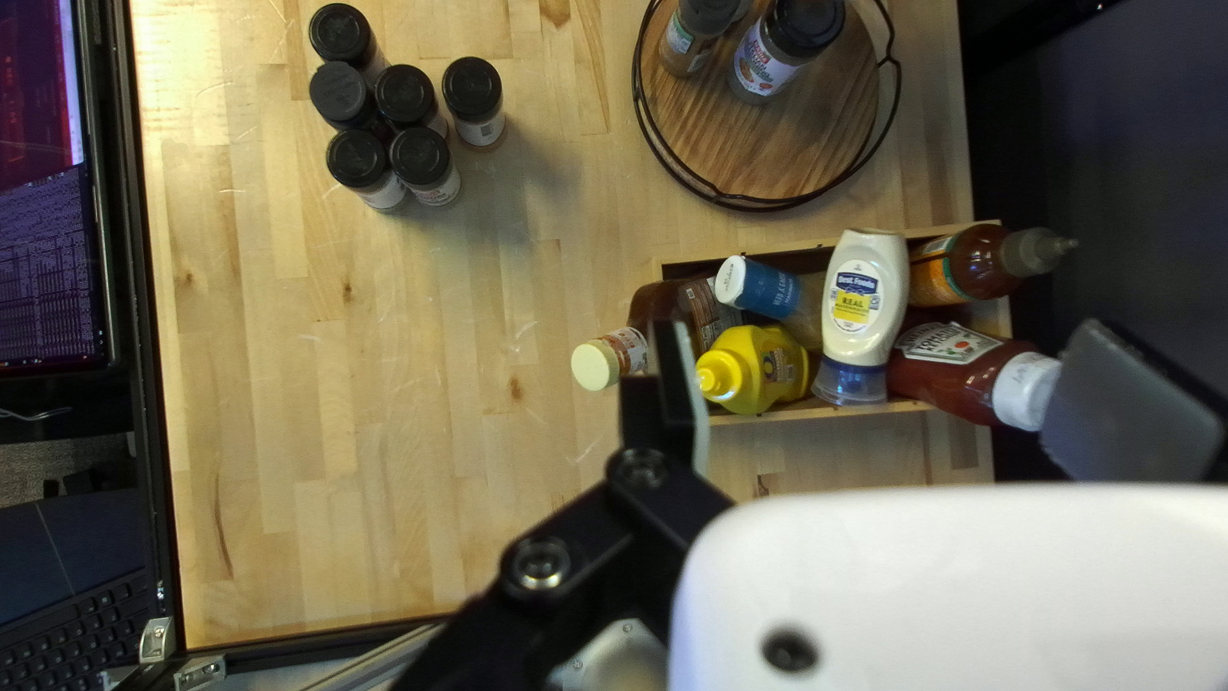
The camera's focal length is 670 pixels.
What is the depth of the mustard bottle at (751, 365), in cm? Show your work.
Real size ≈ 7.2 cm
Edge pixels: (741, 325), (764, 411)
Size in pixels = √((764 - 741)² + (411 - 325)²) = 89 px
Distance from the camera = focal length · real size / size in pixels = 670 · 7.2 / 89 = 54.2 cm
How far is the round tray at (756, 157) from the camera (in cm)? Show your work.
Real size ≈ 25.2 cm
Edge pixels: (634, 105), (897, 105)
Size in pixels = 897 - 634 = 263 px
Distance from the camera = focal length · real size / size in pixels = 670 · 25.2 / 263 = 64.2 cm
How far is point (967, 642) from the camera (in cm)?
6.8
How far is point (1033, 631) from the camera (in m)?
0.068
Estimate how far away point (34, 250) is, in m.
0.596
